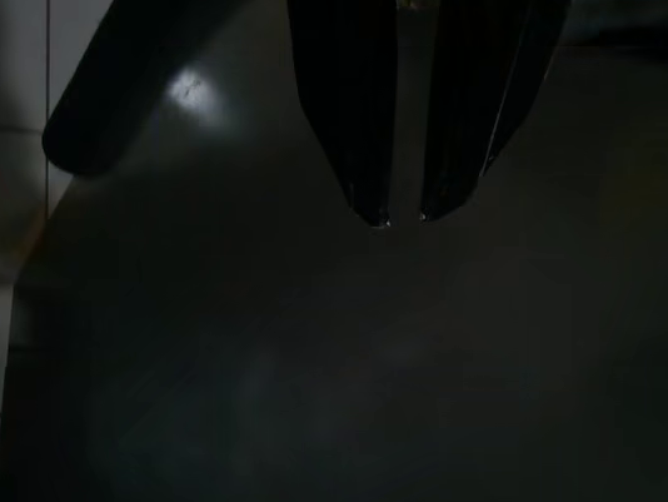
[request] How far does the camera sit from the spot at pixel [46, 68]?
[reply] 658 mm.
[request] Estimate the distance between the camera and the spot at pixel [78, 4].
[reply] 641 mm.
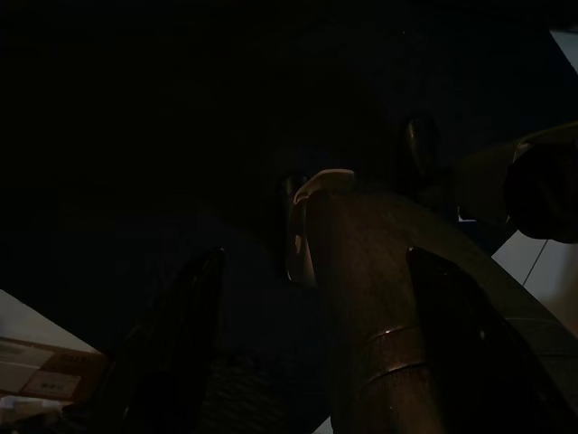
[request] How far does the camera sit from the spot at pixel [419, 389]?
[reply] 90 mm.
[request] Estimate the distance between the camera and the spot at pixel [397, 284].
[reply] 121 mm.
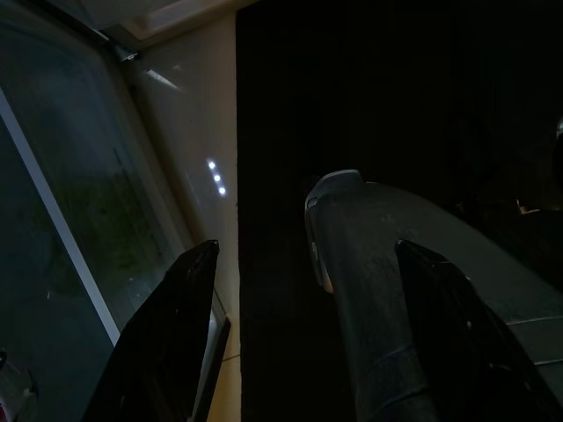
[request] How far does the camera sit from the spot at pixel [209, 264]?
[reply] 100 mm.
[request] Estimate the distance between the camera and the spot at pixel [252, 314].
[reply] 634 mm.
